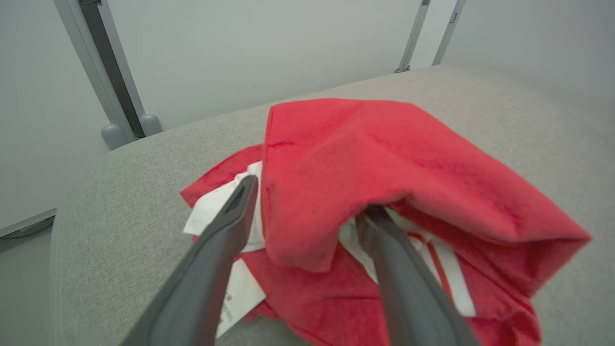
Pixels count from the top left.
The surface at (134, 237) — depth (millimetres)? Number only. 203
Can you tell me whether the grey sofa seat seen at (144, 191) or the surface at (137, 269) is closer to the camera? surface at (137, 269)
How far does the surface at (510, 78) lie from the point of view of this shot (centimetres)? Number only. 59.0
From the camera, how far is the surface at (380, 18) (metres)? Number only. 0.792
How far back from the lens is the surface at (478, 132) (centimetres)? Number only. 34.4
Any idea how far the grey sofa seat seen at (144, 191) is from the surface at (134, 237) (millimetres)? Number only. 56
